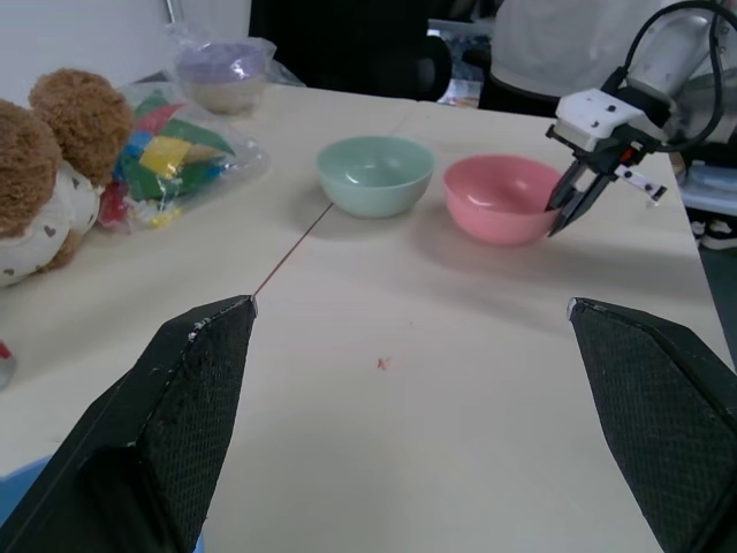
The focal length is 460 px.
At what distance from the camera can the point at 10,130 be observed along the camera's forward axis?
28.6 centimetres

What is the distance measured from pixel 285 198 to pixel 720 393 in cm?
47.5

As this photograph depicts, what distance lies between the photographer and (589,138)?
1.143 ft

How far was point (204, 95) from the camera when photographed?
24.57 inches

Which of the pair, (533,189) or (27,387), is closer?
(27,387)

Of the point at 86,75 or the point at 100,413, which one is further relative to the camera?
the point at 86,75

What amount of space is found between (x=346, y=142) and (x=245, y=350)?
1.500 ft

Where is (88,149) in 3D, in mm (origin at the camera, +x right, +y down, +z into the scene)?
(-222, -103, 352)

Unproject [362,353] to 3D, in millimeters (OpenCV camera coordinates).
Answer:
(-6, 53, 326)

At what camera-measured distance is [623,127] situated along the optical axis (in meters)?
0.343

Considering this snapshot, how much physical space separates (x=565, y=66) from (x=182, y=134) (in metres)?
0.762

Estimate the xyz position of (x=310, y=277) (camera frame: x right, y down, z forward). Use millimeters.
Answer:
(-52, -2, 399)

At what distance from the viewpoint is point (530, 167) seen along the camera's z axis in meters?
0.481

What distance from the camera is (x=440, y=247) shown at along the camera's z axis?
433 mm

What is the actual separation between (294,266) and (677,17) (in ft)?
1.194

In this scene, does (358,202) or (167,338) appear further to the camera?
(358,202)

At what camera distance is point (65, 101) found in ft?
1.111

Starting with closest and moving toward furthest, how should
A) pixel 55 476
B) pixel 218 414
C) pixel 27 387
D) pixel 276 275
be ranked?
1. pixel 55 476
2. pixel 218 414
3. pixel 27 387
4. pixel 276 275

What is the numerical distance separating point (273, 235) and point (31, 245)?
196mm

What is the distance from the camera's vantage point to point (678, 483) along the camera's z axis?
6.7 centimetres

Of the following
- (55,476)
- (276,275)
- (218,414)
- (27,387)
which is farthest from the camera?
(276,275)

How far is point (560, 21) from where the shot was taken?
86.7 centimetres

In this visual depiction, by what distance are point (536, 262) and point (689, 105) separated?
7.02 inches
